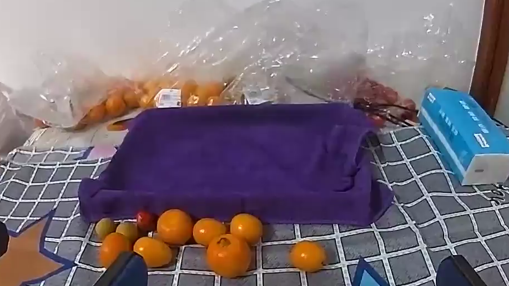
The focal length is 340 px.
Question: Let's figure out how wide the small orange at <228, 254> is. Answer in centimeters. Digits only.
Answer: 4.2

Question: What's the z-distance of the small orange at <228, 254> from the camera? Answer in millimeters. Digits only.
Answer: 308

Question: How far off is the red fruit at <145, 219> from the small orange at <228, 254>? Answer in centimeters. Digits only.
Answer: 12.1

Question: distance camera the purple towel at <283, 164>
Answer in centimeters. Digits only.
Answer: 45.8

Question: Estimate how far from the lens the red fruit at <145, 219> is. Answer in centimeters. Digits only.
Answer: 36.0

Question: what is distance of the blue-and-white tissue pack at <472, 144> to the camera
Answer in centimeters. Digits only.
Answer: 39.1

